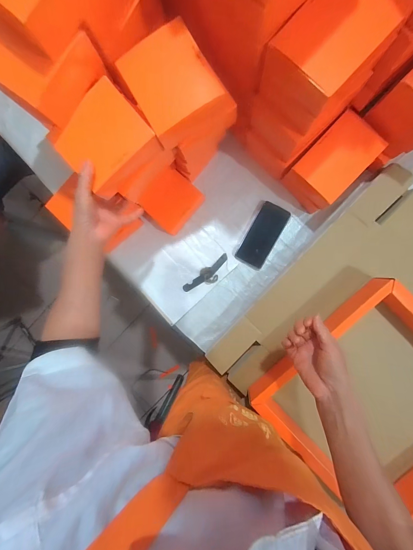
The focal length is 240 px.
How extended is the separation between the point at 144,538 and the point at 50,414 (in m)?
0.120

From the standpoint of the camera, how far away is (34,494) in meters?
0.148

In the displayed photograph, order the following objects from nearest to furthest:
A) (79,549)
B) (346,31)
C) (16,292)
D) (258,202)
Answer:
1. (79,549)
2. (346,31)
3. (258,202)
4. (16,292)

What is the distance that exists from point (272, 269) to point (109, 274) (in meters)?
0.958

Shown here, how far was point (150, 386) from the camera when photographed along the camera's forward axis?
1.337 m

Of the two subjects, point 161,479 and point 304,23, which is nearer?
point 161,479

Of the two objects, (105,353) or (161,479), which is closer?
(161,479)

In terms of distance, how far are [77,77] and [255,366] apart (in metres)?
0.635

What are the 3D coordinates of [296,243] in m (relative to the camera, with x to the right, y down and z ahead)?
(0.232, -0.080, 0.624)

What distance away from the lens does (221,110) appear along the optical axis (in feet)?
1.245

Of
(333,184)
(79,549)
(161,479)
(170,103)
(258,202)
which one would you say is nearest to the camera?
(79,549)

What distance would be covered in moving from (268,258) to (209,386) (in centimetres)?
35.0

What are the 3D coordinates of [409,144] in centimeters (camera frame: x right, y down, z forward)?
(41.1, -26.3, 49.1)

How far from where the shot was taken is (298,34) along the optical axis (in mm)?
328

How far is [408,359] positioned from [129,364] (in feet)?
3.997

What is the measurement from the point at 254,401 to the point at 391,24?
0.652 metres

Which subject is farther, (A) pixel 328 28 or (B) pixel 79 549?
(A) pixel 328 28

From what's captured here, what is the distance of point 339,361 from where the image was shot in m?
0.340

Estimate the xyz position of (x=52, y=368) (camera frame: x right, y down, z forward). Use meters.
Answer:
(-0.179, 0.109, 0.282)

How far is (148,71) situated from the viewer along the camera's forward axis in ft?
1.242

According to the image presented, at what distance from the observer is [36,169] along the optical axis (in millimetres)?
685

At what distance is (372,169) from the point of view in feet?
1.895

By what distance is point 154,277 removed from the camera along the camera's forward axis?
651 millimetres
